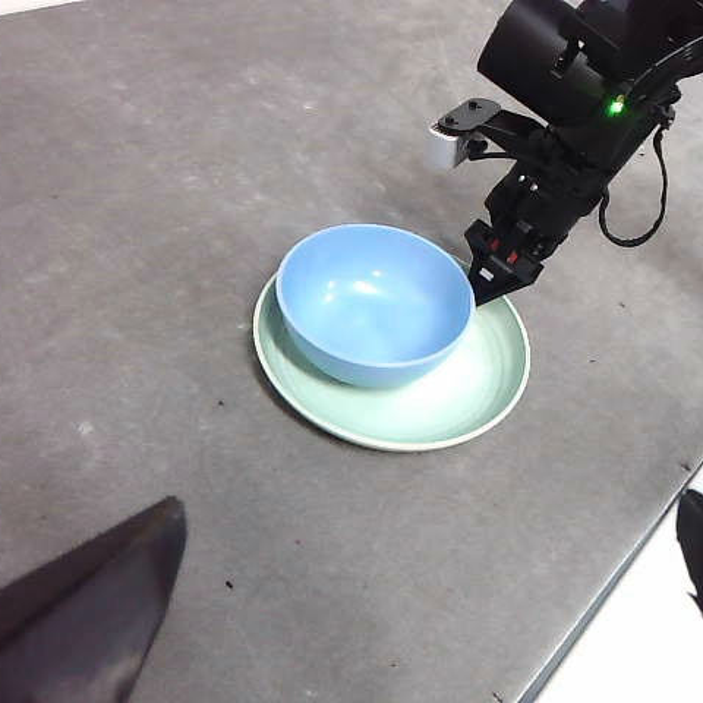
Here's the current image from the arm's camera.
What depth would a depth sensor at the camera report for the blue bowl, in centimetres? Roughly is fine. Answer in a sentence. In this image, the depth of the blue bowl is roughly 51 cm.
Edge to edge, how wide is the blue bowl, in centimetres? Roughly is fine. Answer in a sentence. The breadth of the blue bowl is about 13 cm.
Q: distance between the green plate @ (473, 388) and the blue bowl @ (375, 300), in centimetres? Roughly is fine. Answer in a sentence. The green plate @ (473, 388) and the blue bowl @ (375, 300) sit about 10 cm from each other.
